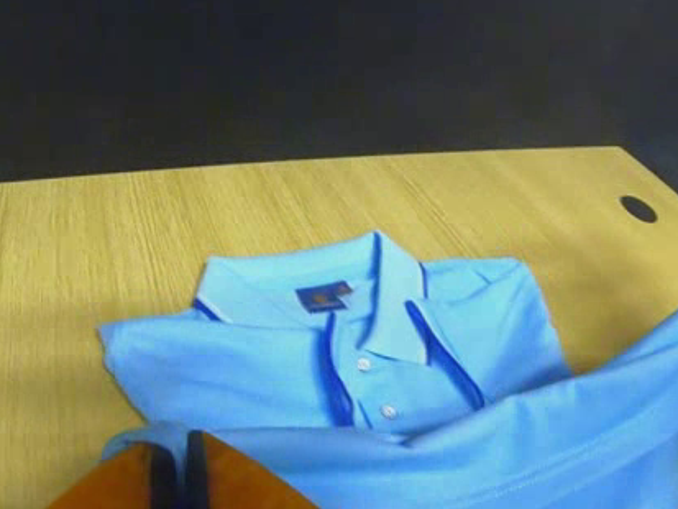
**The light blue polo shirt at (445, 391) vs the spot at (603, 224), which is nearer the lens? Use a full sentence.**
Comparing the light blue polo shirt at (445, 391) with the spot at (603, 224), the nearer to the camera is the light blue polo shirt at (445, 391).

**How far from the camera would you say the spot at (524, 61) is? Use a full sentence.**
Measured from the camera, the spot at (524, 61) is 48.7 centimeters away.

**Which is farther away in this picture, the spot at (209, 160) or the spot at (210, 327)? Use a full sentence.**
For the spot at (209, 160) versus the spot at (210, 327), the deeper object is the spot at (209, 160).

**Between the spot at (271, 215) and the spot at (488, 105), which is further from where the shot was taken? Use a full sentence.**
Of the two, the spot at (488, 105) and the spot at (271, 215), the farther is the spot at (488, 105).

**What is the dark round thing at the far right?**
A black circle on the tabletop

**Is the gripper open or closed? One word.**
Closed

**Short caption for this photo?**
Gripper folding a light blue polo shirt

